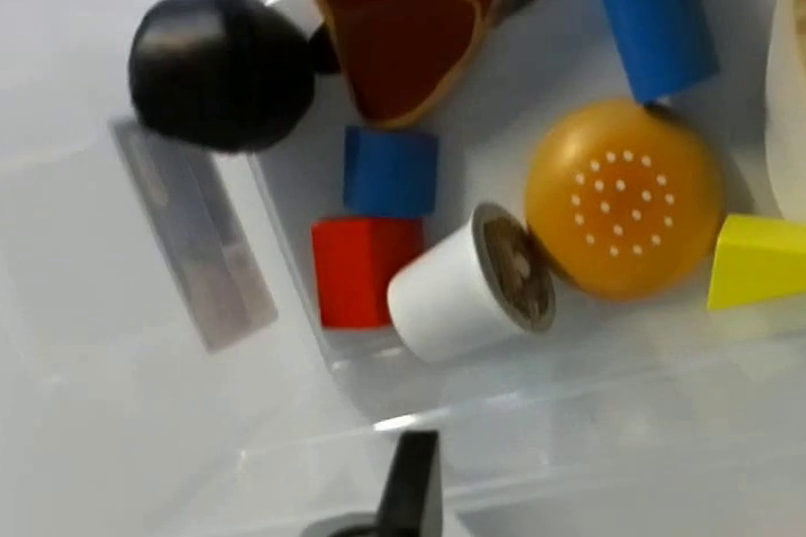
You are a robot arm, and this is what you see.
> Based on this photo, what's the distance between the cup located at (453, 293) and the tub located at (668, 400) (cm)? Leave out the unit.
9.8
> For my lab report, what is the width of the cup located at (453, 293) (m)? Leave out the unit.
0.041
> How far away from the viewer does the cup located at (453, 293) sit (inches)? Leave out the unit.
11.3
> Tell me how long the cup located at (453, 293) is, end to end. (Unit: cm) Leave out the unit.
6.0
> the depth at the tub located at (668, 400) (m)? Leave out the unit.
0.326
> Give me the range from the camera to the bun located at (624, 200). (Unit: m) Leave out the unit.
0.275
